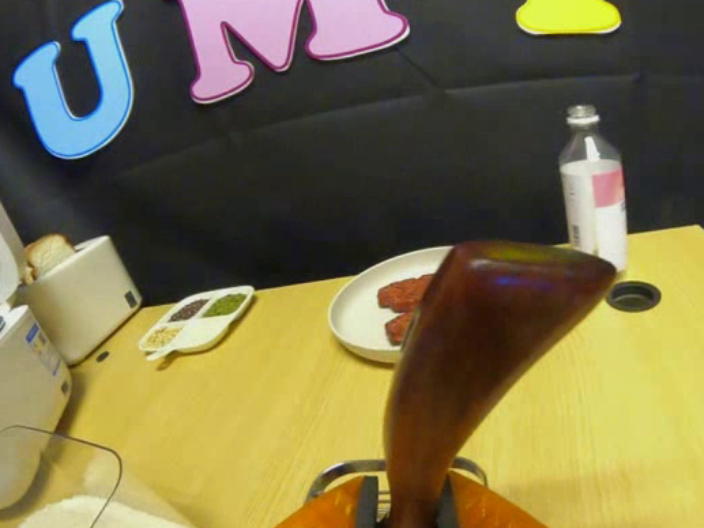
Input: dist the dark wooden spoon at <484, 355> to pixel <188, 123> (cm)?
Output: about 70.5 cm
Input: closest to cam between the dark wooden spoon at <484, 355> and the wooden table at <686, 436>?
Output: the dark wooden spoon
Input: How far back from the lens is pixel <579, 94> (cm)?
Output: about 50.5 cm
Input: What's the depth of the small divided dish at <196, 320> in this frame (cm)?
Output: about 58.4 cm
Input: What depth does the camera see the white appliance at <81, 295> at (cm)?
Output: about 62.4 cm
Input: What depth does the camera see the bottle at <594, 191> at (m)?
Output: about 0.340 m
